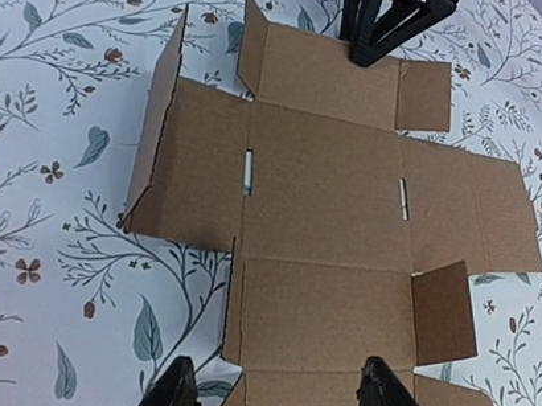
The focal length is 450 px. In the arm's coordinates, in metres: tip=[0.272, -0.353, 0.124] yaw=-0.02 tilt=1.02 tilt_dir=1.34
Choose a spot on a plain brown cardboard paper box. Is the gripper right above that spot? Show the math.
Plain brown cardboard paper box: at (348, 277)
Going straight down, the gripper lands at: (191, 386)
Gap right in the picture ≈ 0.085 m
Gap up in the picture ≈ 0.064 m
Picture right, in the arm's axes = (cos(yaw), sin(yaw)) = (cos(-0.02), sin(-0.02)) = (1.000, -0.020)
Picture up, in the arm's axes = (-sin(yaw), cos(yaw)) = (0.020, 1.000)
Move = gap right · picture right + gap up · picture up = 0.085 · (1.000, -0.020) + 0.064 · (0.020, 1.000) = (0.086, 0.062) m
Goal = tip + move = (0.272, -0.353) + (0.086, 0.062) = (0.358, -0.291) m
Distance to move = √(0.086² + 0.062²) = 0.106 m
Lined up (within 0.02 m)? 0.106 ≥ 0.02, so no
